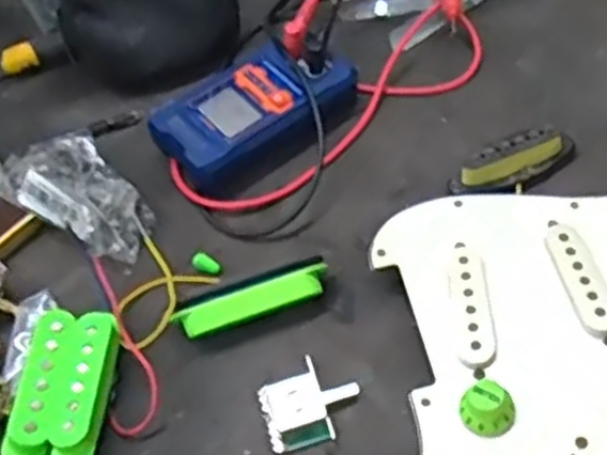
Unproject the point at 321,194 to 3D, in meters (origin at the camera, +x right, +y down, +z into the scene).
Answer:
(0.012, -0.018, 0.479)

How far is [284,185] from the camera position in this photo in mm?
488

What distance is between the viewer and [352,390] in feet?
1.298

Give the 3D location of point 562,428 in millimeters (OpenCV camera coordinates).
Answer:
(114, 88, 345)

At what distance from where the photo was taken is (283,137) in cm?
48.9

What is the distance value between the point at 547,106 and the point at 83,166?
0.269 metres

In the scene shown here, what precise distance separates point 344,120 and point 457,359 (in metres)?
0.189

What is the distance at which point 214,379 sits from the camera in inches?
16.38

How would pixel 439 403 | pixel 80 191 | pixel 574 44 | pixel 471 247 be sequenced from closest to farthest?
1. pixel 439 403
2. pixel 471 247
3. pixel 80 191
4. pixel 574 44

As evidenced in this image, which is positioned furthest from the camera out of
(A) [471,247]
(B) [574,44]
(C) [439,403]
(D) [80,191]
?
(B) [574,44]

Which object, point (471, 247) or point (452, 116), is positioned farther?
point (452, 116)

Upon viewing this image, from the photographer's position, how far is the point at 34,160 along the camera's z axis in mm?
488

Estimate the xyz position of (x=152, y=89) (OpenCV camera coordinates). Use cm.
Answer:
(-8.7, -8.2, 53.3)

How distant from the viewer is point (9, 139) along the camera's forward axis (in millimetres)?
550

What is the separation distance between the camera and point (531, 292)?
1.286ft

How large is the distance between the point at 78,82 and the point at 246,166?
0.432ft

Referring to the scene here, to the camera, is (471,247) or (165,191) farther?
(165,191)

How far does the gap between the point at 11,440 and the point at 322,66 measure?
0.856 feet

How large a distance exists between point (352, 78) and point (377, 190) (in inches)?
2.85

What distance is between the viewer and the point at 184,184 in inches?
19.31

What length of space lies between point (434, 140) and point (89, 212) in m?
0.194

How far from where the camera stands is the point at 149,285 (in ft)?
1.452

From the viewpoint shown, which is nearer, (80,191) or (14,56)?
(80,191)
